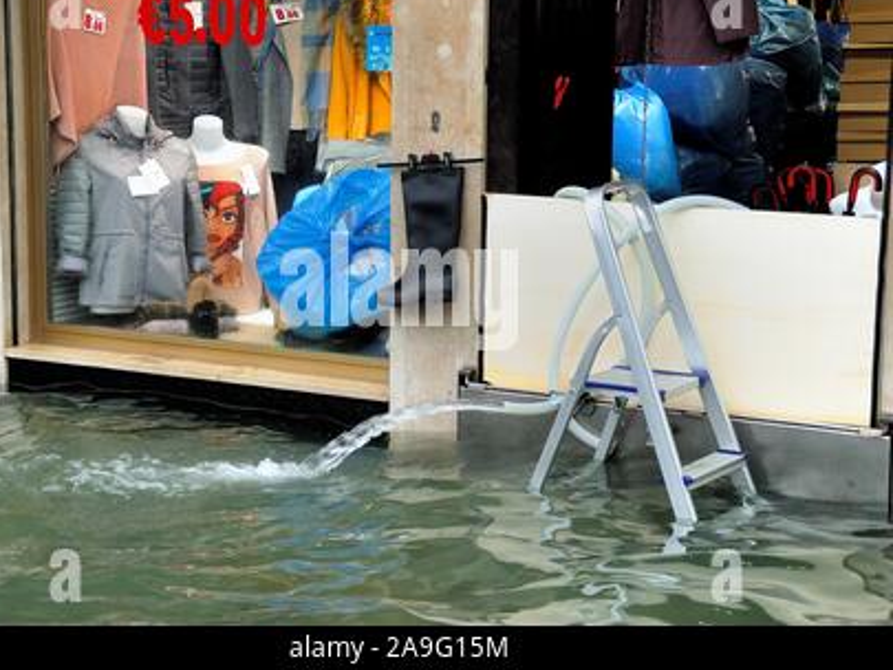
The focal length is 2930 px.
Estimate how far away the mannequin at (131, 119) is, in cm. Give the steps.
Edges: (115, 114), (148, 115)
True span ≈ 17.8 cm
Apparent span = √((148 - 115)² + (115 - 114)²) = 33 px
Depth = focal length × true span / apparent span = 2930 × 17.8 / 33 = 1580.4 cm
